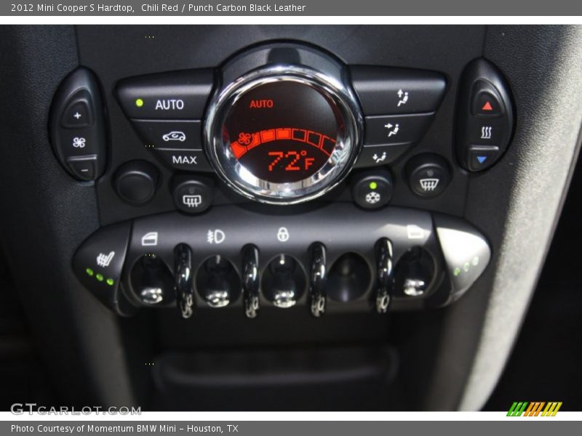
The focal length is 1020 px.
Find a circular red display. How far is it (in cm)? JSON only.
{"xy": [281, 131], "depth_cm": 53.4}
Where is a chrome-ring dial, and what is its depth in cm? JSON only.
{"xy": [268, 143], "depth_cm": 53.9}
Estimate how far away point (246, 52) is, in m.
0.52
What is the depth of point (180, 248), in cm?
57.0
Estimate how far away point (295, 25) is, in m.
0.52
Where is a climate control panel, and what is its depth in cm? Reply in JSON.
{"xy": [283, 180], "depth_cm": 55.1}
